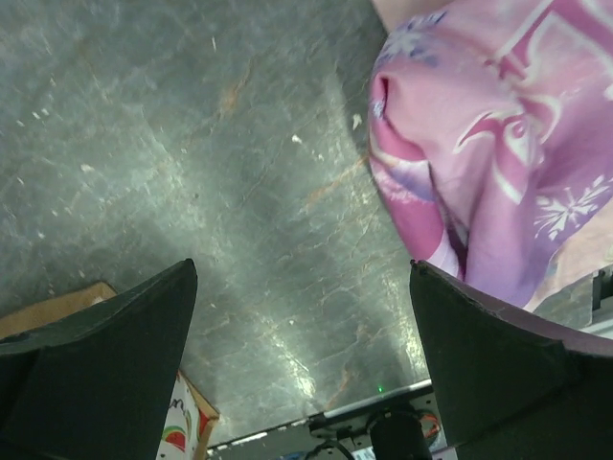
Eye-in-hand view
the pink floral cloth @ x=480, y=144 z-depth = 229 mm
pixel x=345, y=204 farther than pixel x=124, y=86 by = 60 mm
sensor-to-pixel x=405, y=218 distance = 260 mm
